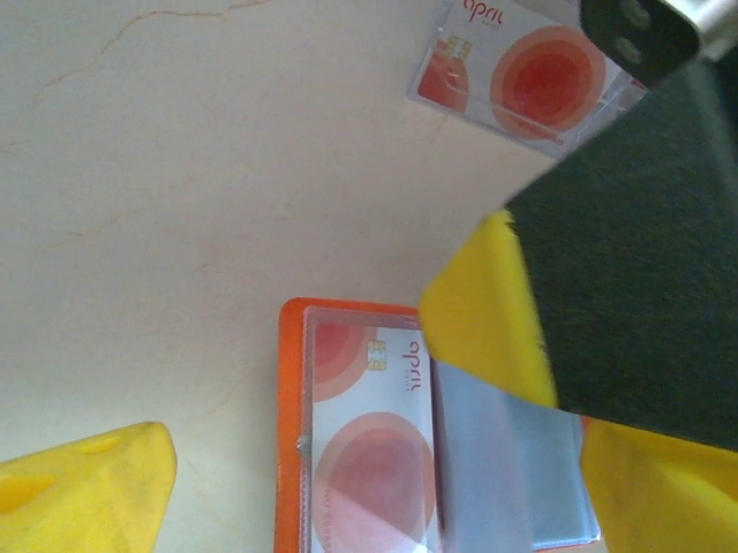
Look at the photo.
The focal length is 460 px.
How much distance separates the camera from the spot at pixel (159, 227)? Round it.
19 cm.
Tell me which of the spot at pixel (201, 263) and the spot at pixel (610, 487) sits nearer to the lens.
The spot at pixel (610, 487).
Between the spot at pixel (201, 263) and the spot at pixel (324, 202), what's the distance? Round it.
6 cm.
